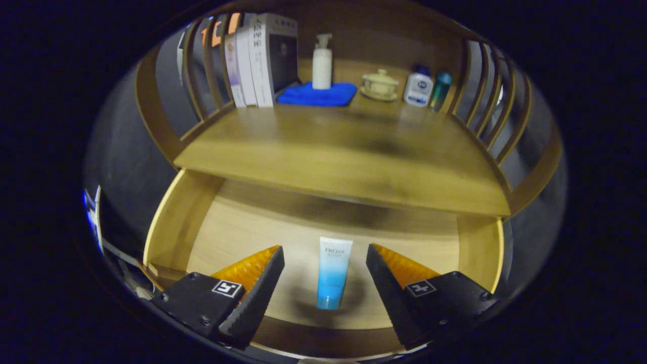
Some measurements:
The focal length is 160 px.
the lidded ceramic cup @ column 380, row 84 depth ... 26.5 cm.
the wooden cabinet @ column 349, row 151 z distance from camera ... 17.3 cm.
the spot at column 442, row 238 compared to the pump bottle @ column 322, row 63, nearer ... The spot at column 442, row 238.
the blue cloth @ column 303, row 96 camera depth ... 26.0 cm.
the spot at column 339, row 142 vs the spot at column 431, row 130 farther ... The spot at column 431, row 130.
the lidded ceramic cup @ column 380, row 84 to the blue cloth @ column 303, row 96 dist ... 16.5 cm.
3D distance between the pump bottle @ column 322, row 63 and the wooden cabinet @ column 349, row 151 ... 28.5 cm.
